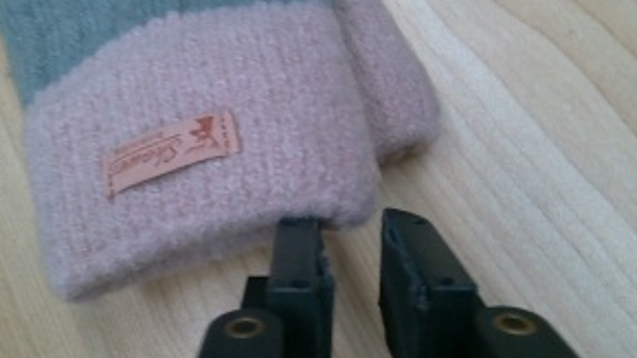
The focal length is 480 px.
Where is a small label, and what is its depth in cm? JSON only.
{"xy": [192, 141], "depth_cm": 11.4}
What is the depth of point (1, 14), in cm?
13.9
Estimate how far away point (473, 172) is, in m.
0.13
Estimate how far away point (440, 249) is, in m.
0.08
